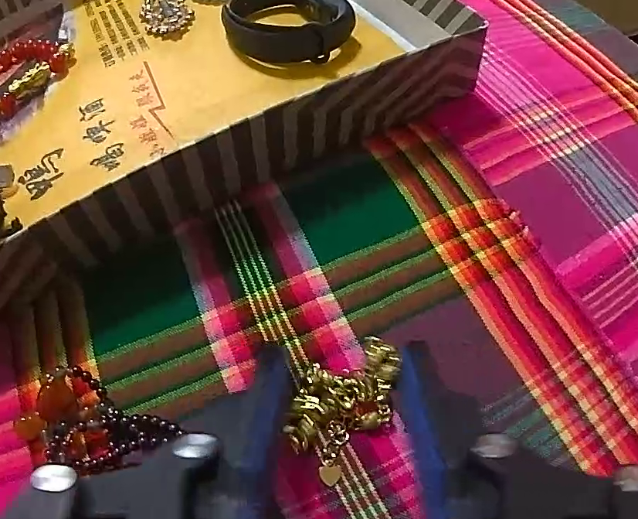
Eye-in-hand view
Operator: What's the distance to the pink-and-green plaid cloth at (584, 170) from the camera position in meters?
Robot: 0.166
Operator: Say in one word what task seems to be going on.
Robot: Sorting
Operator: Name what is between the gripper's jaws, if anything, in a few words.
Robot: gold-colored chunky jewelry
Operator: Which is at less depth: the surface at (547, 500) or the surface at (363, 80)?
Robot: surface at (547, 500)
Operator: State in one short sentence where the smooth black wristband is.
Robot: The black wristband is inside the box with striped sides.
